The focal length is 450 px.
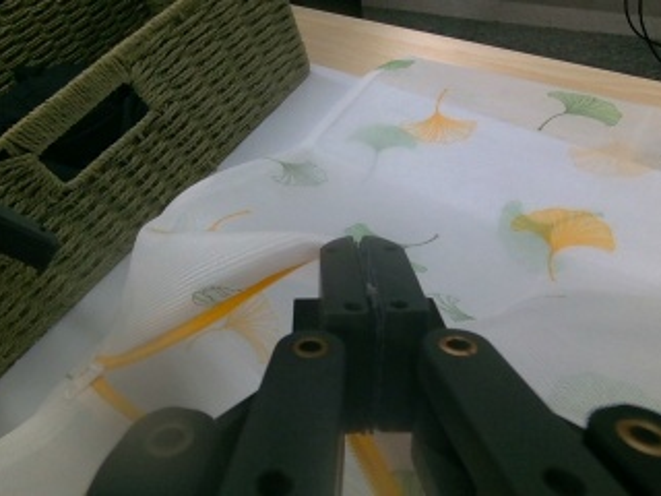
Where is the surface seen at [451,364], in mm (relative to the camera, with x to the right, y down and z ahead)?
(18, 17, 66)

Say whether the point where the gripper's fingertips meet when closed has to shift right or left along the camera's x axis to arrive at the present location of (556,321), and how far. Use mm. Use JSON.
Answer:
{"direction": "right", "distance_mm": 116}

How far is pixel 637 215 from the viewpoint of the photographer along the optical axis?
0.266 meters

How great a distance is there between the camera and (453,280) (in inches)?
10.73

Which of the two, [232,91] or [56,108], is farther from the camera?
[232,91]

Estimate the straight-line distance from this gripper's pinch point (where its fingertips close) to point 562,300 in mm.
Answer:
186

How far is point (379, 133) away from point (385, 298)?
0.287 m

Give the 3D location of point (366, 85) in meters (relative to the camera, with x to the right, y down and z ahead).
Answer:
(0.031, -0.139, 0.386)

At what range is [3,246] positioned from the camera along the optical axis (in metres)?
0.224

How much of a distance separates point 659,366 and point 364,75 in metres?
0.302

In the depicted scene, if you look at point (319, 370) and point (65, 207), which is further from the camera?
point (65, 207)

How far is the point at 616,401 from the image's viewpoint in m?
0.218

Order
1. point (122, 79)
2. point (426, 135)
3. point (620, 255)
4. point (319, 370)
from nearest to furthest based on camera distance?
point (319, 370) → point (620, 255) → point (122, 79) → point (426, 135)

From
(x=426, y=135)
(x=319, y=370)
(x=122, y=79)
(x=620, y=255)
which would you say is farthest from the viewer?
(x=426, y=135)

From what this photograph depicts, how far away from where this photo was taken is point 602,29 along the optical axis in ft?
4.039

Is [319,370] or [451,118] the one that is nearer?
[319,370]

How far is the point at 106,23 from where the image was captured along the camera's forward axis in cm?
49.8

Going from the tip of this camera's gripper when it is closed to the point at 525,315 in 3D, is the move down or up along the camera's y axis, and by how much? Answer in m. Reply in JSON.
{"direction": "down", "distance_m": 0.031}

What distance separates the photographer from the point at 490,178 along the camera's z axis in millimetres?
304

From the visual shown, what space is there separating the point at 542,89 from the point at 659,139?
0.086 m

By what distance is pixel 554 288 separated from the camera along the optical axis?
0.255 m

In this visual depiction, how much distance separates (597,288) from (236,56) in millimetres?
299

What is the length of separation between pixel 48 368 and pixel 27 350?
0.093ft

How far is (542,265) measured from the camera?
10.38 inches

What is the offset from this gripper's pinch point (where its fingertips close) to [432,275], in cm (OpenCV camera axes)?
(5.6, 1.1, 16.4)

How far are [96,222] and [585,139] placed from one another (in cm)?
34.6

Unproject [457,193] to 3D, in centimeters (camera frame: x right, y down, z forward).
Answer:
(8.5, -3.7, 30.4)
